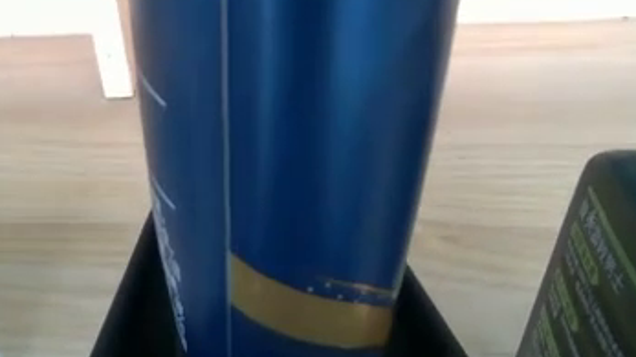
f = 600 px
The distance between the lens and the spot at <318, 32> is 1.8 in.
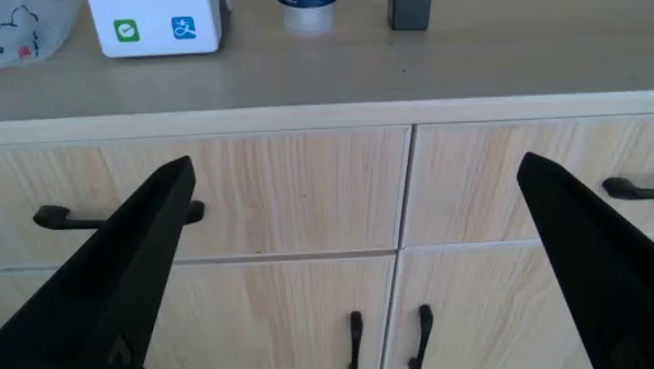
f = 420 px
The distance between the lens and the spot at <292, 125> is 11.1 in.
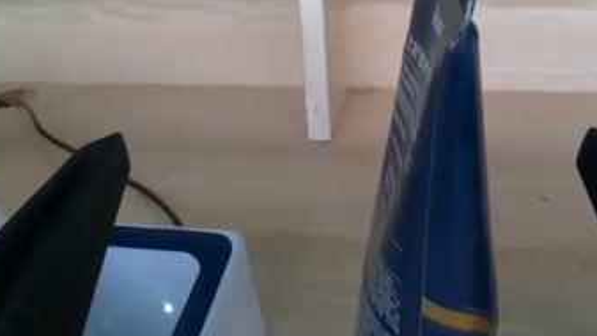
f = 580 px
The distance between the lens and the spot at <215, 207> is 14.9 in.
